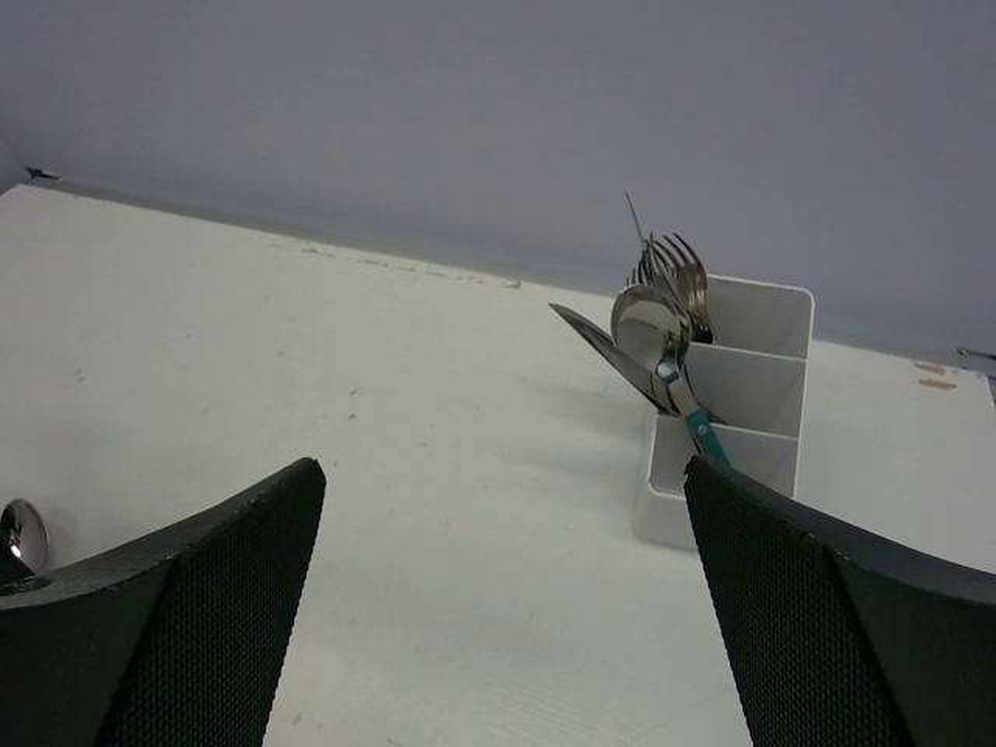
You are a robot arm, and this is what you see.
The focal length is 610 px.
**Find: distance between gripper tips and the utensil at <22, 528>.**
44.4 cm

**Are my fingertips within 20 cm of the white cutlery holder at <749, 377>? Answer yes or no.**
no

